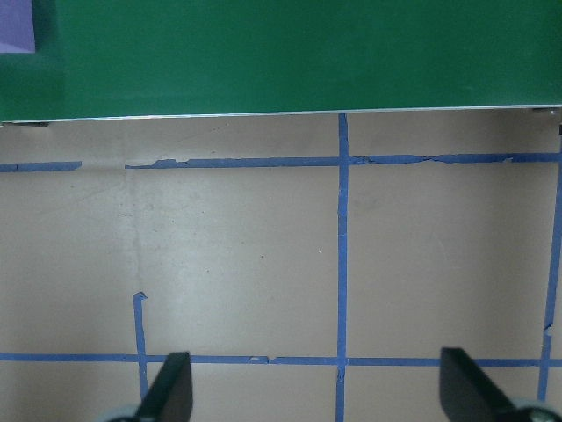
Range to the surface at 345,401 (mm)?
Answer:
499mm
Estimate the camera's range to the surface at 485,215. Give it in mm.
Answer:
455mm
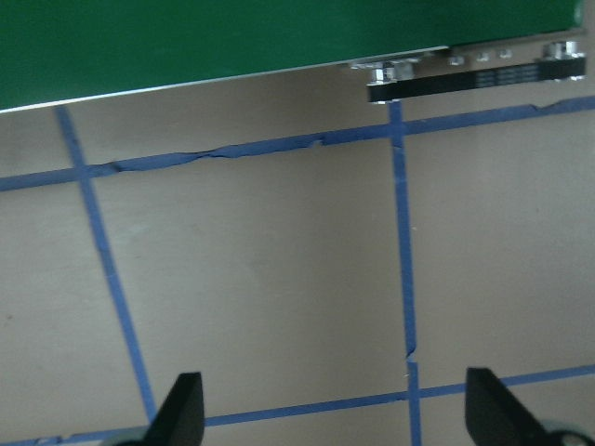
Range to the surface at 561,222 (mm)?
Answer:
354mm
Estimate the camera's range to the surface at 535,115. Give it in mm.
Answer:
327mm
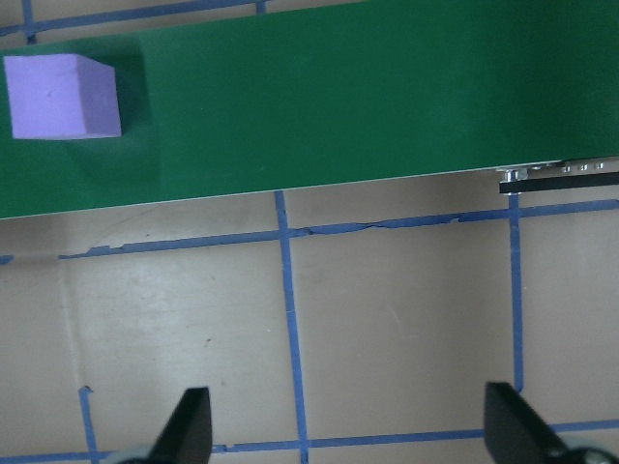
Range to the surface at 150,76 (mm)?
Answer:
393mm
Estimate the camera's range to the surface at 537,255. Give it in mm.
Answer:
466mm
